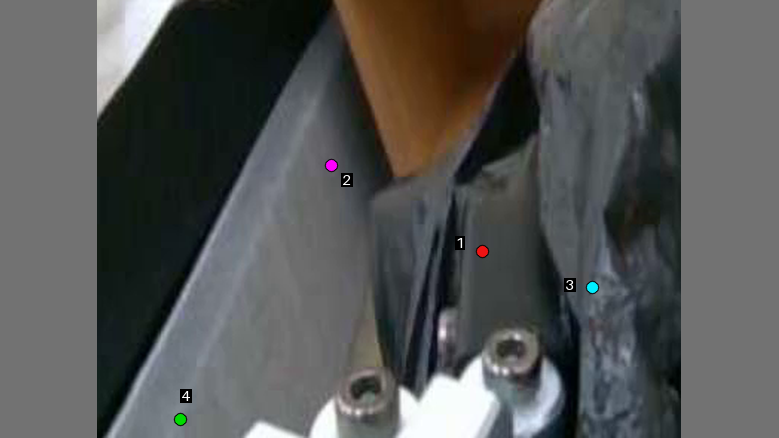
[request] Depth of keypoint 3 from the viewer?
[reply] approximately 9.6cm
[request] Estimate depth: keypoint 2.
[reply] approximately 74.9cm
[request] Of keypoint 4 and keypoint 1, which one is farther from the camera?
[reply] keypoint 4
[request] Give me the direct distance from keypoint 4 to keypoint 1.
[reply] approximately 43.1cm
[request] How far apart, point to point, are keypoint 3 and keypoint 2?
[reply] approximately 66.0cm
